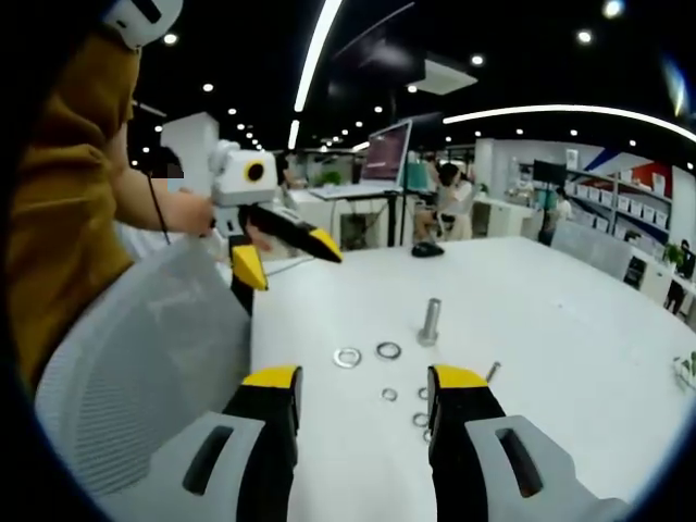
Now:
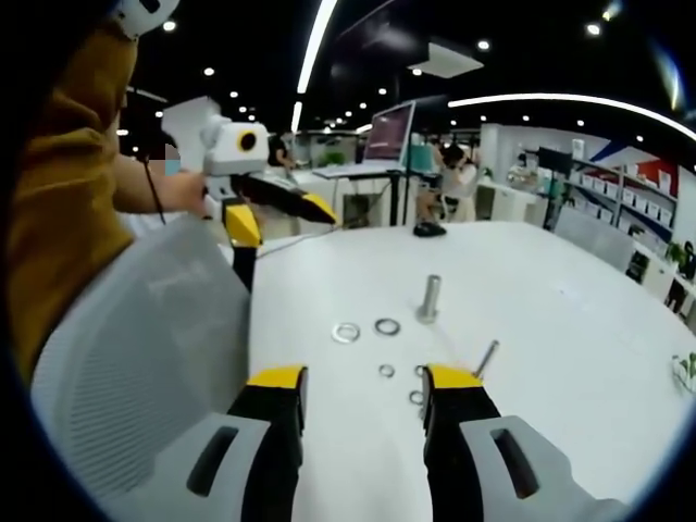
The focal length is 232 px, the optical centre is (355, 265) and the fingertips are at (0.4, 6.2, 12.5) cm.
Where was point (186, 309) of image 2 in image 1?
[186, 330]
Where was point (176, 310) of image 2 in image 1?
[176, 331]
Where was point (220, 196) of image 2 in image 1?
[227, 232]
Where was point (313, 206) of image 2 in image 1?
[321, 244]
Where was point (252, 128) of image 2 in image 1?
[260, 158]
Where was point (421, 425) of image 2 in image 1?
[425, 440]
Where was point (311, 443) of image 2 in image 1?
[310, 457]
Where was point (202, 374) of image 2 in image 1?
[203, 396]
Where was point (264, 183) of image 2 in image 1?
[272, 213]
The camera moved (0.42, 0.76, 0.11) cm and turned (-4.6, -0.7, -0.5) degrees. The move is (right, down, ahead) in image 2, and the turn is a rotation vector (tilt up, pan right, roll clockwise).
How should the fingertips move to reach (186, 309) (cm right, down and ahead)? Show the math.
Same point in image 1: (186, 330)
Lens distortion: too large to triangulate
Depth by eye ≈ 20.2 cm
Right of the camera ≈ -18.6 cm
Down from the camera ≈ 4.8 cm
Offset = (right, down, depth) - fingertips = (-18.6, 4.8, 20.2) - (0.4, 6.2, 12.5) = (-19.0, -1.4, 7.7) cm
Between the fingers? no
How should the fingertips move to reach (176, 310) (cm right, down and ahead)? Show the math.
Same point in image 1: (176, 331)
Lens distortion: too large to triangulate
Depth by eye ≈ 18.4 cm
Right of the camera ≈ -18.6 cm
Down from the camera ≈ 4.6 cm
Offset = (right, down, depth) - fingertips = (-18.6, 4.6, 18.4) - (0.4, 6.2, 12.5) = (-19.0, -1.6, 5.9) cm
Between the fingers? no
